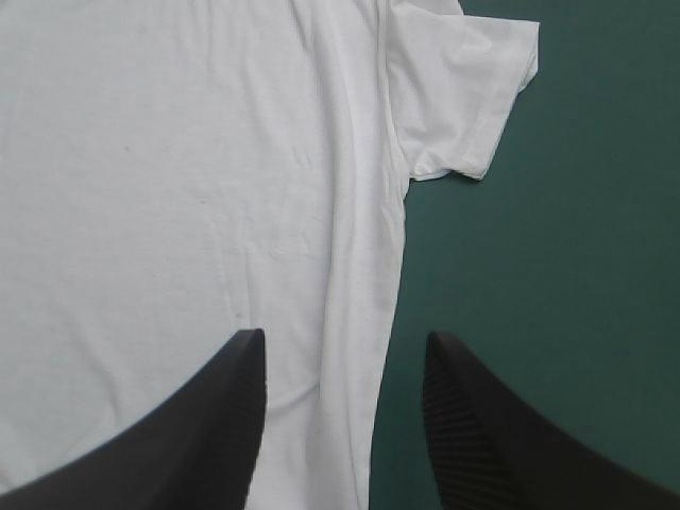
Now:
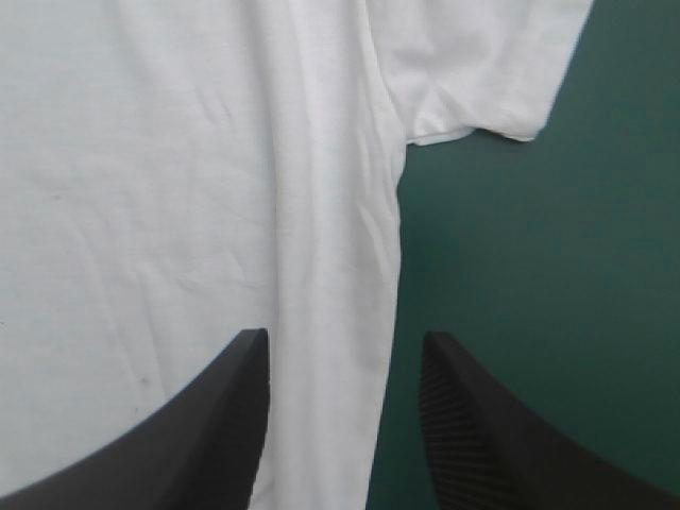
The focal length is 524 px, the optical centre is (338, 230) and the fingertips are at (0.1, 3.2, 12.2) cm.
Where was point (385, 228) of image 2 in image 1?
[396, 220]
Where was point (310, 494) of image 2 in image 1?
[342, 389]
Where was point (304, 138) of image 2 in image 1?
[352, 171]
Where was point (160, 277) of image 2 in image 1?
[258, 250]
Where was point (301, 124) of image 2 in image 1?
[350, 163]
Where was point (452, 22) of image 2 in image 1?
[435, 117]
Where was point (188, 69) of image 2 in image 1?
[288, 137]
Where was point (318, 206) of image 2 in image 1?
[357, 212]
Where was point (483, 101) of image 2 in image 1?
[453, 156]
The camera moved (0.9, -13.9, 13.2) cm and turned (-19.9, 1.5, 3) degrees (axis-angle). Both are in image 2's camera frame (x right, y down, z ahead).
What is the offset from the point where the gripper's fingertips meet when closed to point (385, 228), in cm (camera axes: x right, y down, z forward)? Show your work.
Match in image 1: (396, 220)
Lens distortion: small
Without the rotation = (396, 220) rotated by (19.9, -1.5, -3) degrees = (380, 26)
Shift in y = 26 − 228 = -202 px
Pixels from centre = 26 − 230 = -204 px
Depth = (focal length × move down − pixels from centre × move ahead) ÷ shift = (524 × (-13.9) − (-204) × 13.2) ÷ (-202) = (-7283.6 − (-2692.8)) ÷ (-202) = -4590.8 ÷ (-202) = 22.7 cm
Right of the camera = (x − centre x) × depth ÷ focal length = (385 − 338) × 22.7 ÷ 524 = 2.0 cm
Down from the camera = (y − centre y) × depth ÷ focal length = (228 − 230) × 22.7 ÷ 524 = -0.1 cm
Offset = (right, down, depth) − fingertips = (2.0, -0.1, 22.7) − (0.1, 3.2, 12.2) = (1.9, -3.3, 10.5) cm
Would the fingertips close on that exact spot? no
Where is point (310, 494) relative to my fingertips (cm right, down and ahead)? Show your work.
Match in image 1: (342, 389)
Lens distortion: small
Without the rotation = (342, 389) rotated by (19.9, -1.5, -3) degrees = (332, 202)
Shift in y = 202 − 494 = -292 px
Pixels from centre = 202 − 230 = -28 px
Depth = (focal length × move down − pixels from centre × move ahead) ÷ shift = (524 × (-13.9) − (-28) × 13.2) ÷ (-292) = (-7283.6 − (-369.6)) ÷ (-292) = -6914 ÷ (-292) = 23.7 cm
Right of the camera = (x − centre x) × depth ÷ focal length = (310 − 338) × 23.7 ÷ 524 = -1.3 cm
Down from the camera = (y − centre y) × depth ÷ focal length = (494 − 230) × 23.7 ÷ 524 = 11.9 cm
Offset = (right, down, depth) − fingertips = (-1.3, 11.9, 23.7) − (0.1, 3.2, 12.2) = (-1.4, 8.7, 11.5) cm
Would the fingertips close on that exact spot? no
